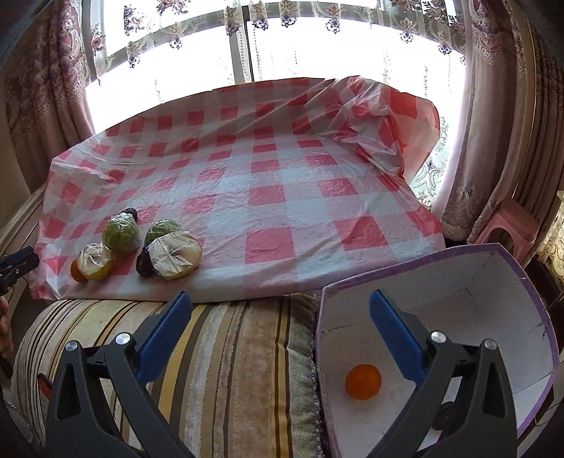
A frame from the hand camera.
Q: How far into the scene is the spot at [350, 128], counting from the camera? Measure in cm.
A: Looks like 45.2cm.
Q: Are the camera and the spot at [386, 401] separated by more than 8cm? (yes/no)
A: yes
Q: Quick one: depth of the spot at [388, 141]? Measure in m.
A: Looks like 0.334m.
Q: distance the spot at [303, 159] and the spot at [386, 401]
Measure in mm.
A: roughly 448mm
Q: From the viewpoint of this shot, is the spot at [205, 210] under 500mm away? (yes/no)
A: yes
